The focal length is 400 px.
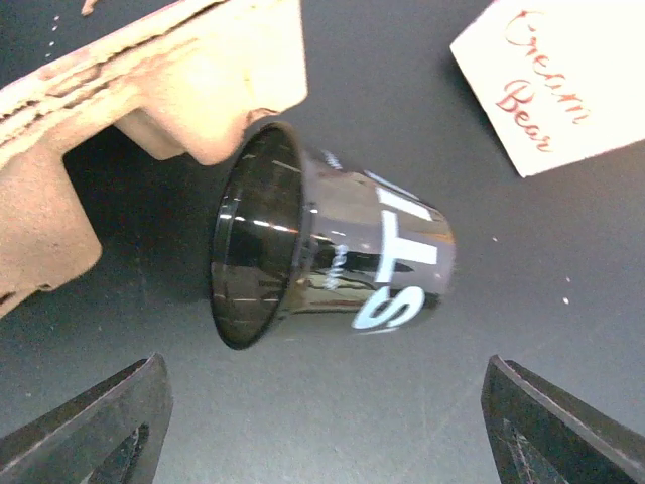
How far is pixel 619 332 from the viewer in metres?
0.31

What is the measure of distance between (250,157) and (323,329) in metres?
0.08

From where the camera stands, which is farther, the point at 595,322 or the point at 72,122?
the point at 595,322

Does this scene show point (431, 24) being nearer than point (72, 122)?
No

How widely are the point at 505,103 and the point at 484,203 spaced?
7.2 centimetres

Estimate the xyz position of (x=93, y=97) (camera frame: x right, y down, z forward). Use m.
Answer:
(-0.066, -0.043, 0.112)

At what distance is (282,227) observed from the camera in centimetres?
18.9

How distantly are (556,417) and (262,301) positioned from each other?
0.14m

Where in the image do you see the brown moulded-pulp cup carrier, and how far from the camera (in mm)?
(151, 91), 122 mm

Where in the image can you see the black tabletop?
[404, 132]

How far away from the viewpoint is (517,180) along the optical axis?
29.9 cm

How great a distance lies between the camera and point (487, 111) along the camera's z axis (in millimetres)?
290

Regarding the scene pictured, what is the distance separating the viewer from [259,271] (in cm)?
19.0

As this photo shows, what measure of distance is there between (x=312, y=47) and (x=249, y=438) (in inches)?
8.78

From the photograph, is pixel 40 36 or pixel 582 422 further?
pixel 40 36

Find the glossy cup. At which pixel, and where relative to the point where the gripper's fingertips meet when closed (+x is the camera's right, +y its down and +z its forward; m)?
(334, 267), offset (0.003, -0.026, 0.034)

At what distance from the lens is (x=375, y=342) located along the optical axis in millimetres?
219

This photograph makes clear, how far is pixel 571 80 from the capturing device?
239 mm

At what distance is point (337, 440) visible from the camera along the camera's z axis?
199 millimetres

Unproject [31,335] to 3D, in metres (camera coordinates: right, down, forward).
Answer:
(-0.117, 0.036, 0.156)
